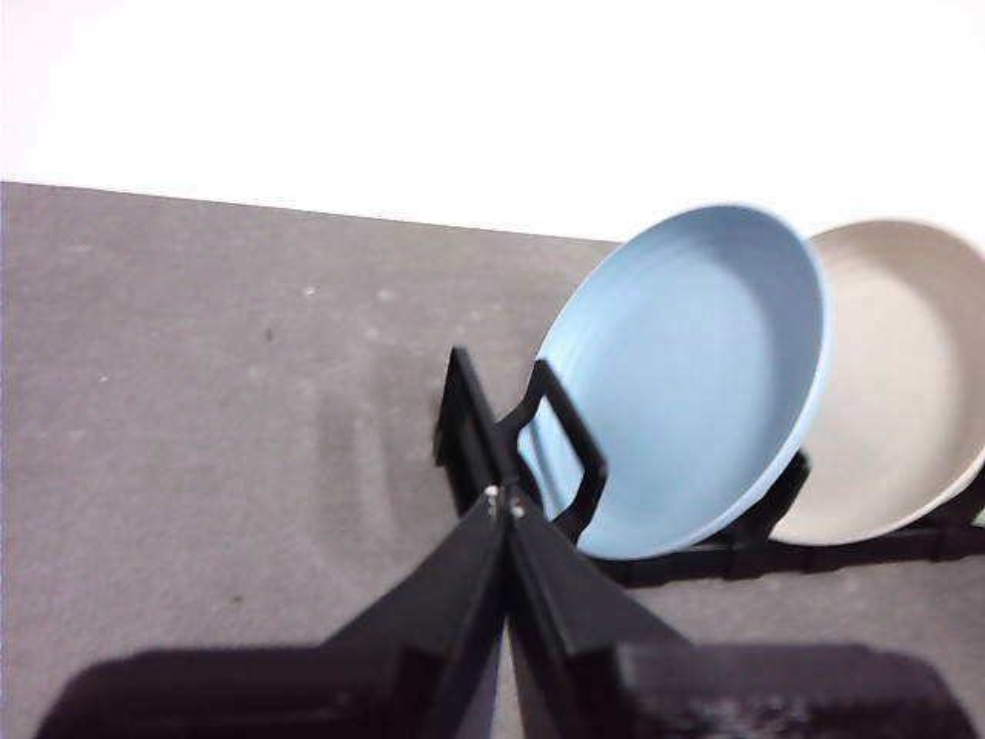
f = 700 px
Query: Is the separation between the blue plate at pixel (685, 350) and the tool tip below 20 inches? (yes/no)
Result: Yes.
